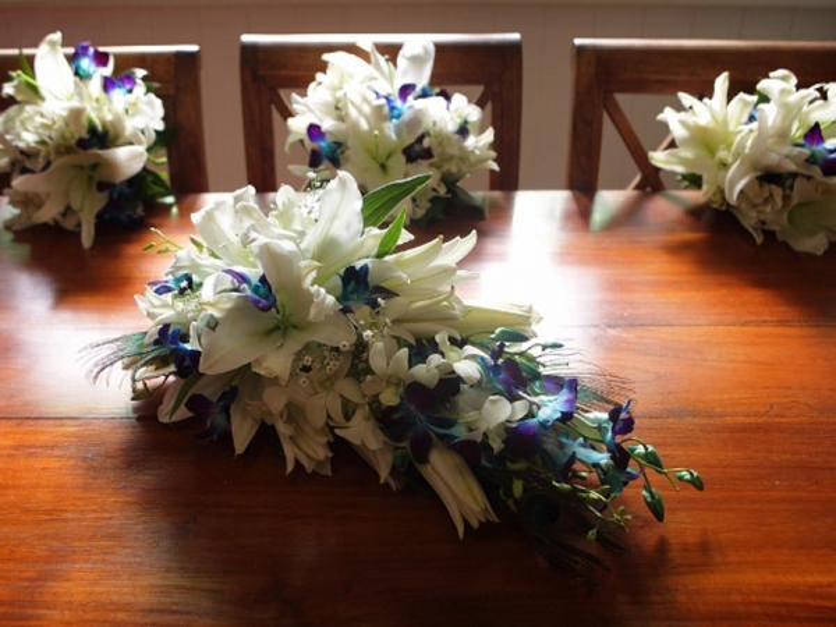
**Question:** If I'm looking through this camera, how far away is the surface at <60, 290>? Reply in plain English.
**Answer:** That's 171 cm.

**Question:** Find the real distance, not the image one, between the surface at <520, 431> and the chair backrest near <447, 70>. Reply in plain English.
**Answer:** About 87 cm.

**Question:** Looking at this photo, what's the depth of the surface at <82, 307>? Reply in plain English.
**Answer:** Looks like 167 cm.

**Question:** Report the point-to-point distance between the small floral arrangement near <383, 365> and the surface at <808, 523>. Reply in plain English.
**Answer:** 44 cm or so.

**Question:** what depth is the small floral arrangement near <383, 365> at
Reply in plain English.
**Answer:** About 134 cm.

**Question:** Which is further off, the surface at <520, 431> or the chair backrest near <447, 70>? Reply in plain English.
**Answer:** My answer is the chair backrest near <447, 70>.

